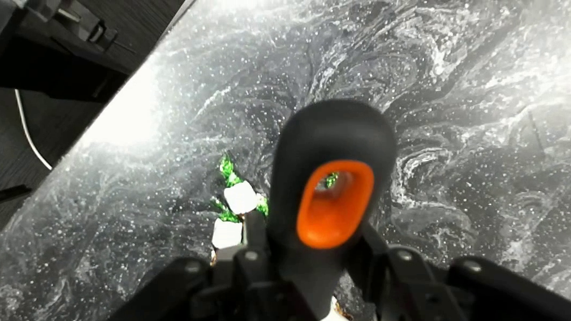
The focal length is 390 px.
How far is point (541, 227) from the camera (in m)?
0.309
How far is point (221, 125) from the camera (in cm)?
29.3
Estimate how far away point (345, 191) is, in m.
0.130
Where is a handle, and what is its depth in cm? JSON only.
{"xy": [338, 133], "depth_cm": 11.2}
